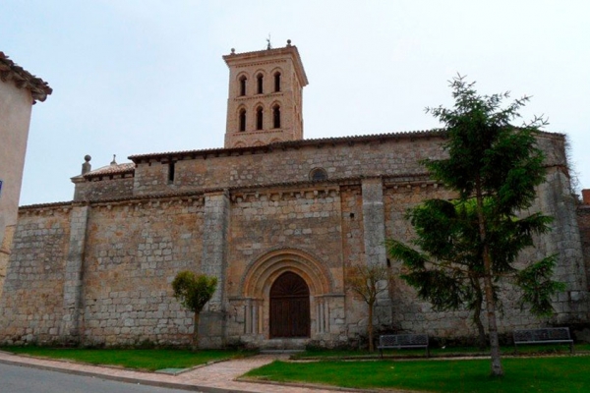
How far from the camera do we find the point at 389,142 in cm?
2466

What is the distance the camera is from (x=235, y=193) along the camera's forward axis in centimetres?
2077

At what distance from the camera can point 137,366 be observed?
1368 centimetres

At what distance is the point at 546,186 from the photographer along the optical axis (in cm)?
1888

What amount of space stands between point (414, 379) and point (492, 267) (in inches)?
131

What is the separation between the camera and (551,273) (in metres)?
11.3

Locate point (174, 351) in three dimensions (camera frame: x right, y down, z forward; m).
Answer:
(-4.34, 5.58, 18.48)

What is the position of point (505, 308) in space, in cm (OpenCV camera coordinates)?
(740, 395, 1798)

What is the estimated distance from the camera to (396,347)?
15578 mm

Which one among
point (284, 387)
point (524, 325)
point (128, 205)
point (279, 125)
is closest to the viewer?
point (284, 387)

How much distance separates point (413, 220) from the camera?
12203 mm

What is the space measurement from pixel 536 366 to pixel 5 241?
1130 centimetres

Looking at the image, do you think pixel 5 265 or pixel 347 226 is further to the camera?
pixel 347 226

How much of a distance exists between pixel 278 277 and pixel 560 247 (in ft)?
33.5

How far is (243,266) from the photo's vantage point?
65.1ft

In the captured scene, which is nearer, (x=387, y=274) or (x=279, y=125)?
(x=387, y=274)

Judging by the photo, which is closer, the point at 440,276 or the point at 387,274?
the point at 440,276

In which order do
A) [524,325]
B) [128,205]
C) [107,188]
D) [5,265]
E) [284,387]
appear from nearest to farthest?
[5,265] → [284,387] → [524,325] → [128,205] → [107,188]

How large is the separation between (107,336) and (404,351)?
11.4 metres

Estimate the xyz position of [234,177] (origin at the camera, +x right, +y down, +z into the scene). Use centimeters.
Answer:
(-302, -96, 2558)

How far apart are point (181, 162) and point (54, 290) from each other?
8.55 m

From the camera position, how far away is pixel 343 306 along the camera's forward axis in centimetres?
1847

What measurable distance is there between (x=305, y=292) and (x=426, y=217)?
28.2ft
